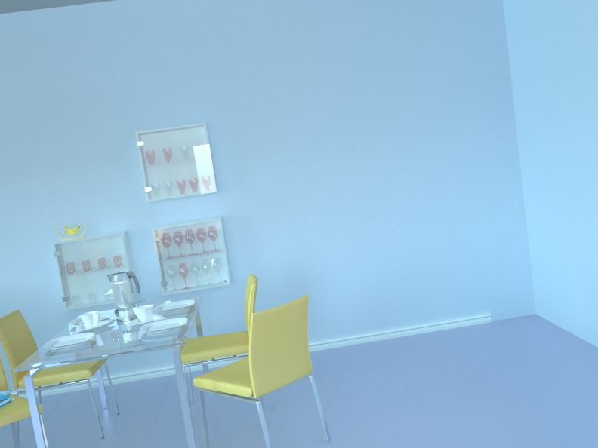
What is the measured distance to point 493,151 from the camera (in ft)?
15.3

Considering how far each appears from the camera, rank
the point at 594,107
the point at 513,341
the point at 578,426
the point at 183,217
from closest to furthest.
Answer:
the point at 578,426
the point at 594,107
the point at 513,341
the point at 183,217

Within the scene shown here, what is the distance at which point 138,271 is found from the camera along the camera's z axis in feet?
14.8

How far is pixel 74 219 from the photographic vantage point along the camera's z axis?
14.6ft

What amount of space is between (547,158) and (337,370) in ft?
6.14

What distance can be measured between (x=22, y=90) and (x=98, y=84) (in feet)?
1.58

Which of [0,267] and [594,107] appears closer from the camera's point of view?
[594,107]

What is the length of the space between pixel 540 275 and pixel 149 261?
267 centimetres

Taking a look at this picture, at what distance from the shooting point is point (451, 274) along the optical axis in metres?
4.69

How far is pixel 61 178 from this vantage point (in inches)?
174

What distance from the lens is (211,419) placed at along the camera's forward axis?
357 cm

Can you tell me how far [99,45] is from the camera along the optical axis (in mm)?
4394

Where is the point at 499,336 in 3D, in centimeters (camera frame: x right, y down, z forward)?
(131, 74, 433)

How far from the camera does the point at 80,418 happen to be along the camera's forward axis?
12.8 ft

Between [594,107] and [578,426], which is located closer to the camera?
[578,426]

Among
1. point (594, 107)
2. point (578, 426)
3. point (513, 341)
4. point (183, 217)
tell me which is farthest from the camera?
point (183, 217)

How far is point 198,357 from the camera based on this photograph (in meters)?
3.52

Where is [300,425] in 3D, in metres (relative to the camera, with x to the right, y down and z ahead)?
(0.01, 1.01, 3.30)

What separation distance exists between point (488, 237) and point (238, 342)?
80.9 inches

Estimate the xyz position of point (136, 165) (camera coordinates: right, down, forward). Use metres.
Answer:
(-1.08, -0.39, 4.46)

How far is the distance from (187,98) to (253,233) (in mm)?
994

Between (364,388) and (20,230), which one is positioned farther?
(20,230)

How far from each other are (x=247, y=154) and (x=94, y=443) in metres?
2.05
